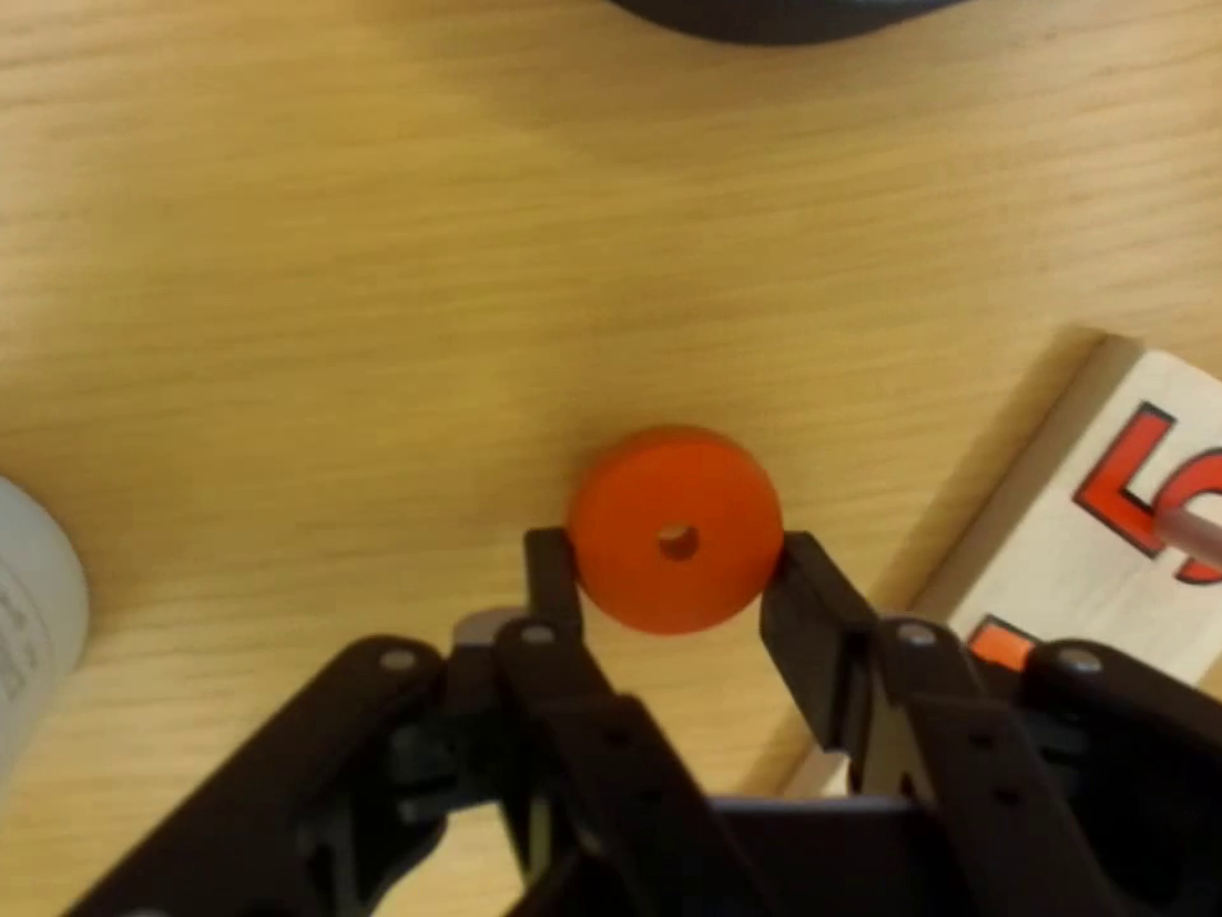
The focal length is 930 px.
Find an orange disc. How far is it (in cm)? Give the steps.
Pixel: (677, 507)
Opposite edges: (653, 430), (700, 629)
Size in the image = sqrt((700 - 653)**2 + (629 - 430)**2) = 204 px
Physical size ~ 3.7 cm
Distance from the camera = focal length * physical size / size in the image = 930 * 3.7 / 204 = 16.9 cm
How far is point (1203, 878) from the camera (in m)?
0.10
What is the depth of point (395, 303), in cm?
17.0
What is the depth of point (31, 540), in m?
0.17
